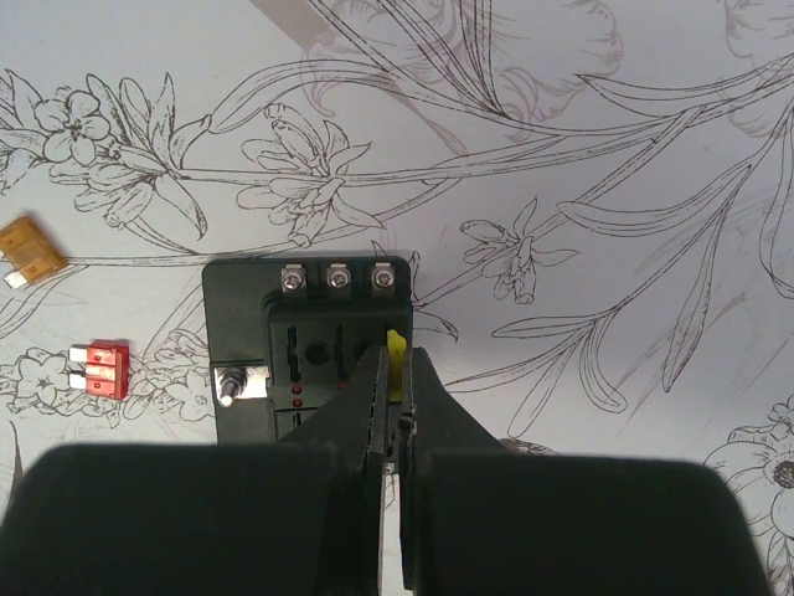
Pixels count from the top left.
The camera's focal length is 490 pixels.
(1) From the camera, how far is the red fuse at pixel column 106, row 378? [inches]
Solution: ~6.5 inches
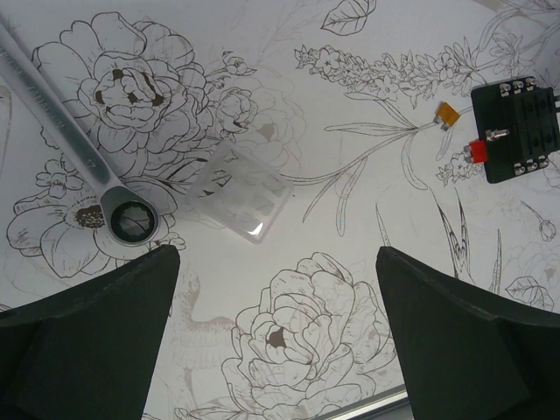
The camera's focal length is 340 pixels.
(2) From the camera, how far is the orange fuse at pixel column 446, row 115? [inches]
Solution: ~11.4 inches
